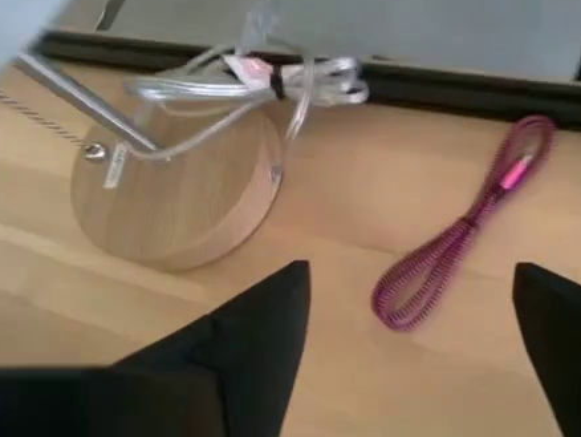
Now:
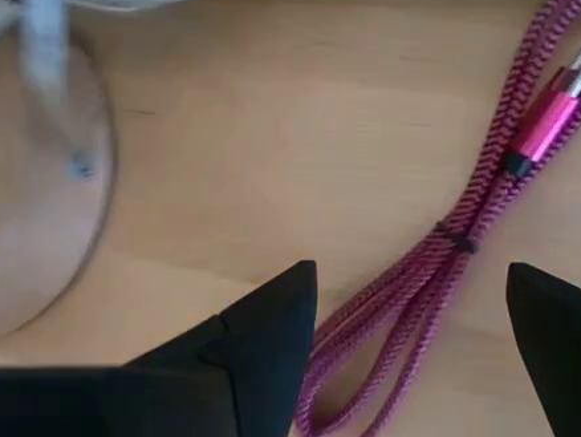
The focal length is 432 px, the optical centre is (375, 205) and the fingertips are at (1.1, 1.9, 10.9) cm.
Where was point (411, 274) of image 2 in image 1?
[444, 240]
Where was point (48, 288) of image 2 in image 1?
[237, 240]
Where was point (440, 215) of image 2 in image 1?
[460, 214]
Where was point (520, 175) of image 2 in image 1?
[500, 195]
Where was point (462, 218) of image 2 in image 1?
[471, 213]
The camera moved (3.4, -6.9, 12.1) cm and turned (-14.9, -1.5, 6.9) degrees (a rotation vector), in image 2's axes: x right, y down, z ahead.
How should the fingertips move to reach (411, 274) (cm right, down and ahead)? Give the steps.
Match in image 1: (444, 240)
Lens distortion: small
Without the rotation = (444, 240) rotated by (14.9, 1.5, -6.9) degrees = (454, 117)
Shift in y = 117 - 274 = -157 px
Pixels from centre = 117 - 205 = -88 px
Depth = (focal length * move down - pixels from centre * move ahead) / shift = (432 * (-6.9) - (-88) * 12.1) / (-157) = (-2980.8 - (-1064.8)) / (-157) = -1916 / (-157) = 12.2 cm
Right of the camera = (x - centre x) * depth / focal length = (411 - 375) * 12.2 / 432 = 1.0 cm
Down from the camera = (y - centre y) * depth / focal length = (274 - 205) * 12.2 / 432 = 1.9 cm
From the fingertips = (right, down, depth) - fingertips = (1.0, 1.9, 12.2) - (1.1, 1.9, 10.9) = (-0.1, 0.0, 1.3) cm
Between the fingers? maybe
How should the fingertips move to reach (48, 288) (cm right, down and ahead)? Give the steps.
Match in image 1: (237, 240)
Lens distortion: small
Without the rotation = (237, 240) rotated by (14.9, 1.5, -6.9) degrees = (247, 143)
Shift in x = 247 - 48 = 199 px
Pixels from centre = 247 - 375 = -128 px
Depth = (focal length * move right - pixels from centre * move ahead) / shift = (432 * 3.4 - (-128) * 12.1) / 199 = (1468.8 - (-1548.8)) / 199 = 3017.6 / 199 = 15.2 cm
Right of the camera ~ -11.7 cm
Down from the camera ~ 3.0 cm
From the fingertips = (right, down, depth) - fingertips = (-11.7, 3.0, 15.2) - (1.1, 1.9, 10.9) = (-12.8, 1.1, 4.3) cm
Between the fingers? no
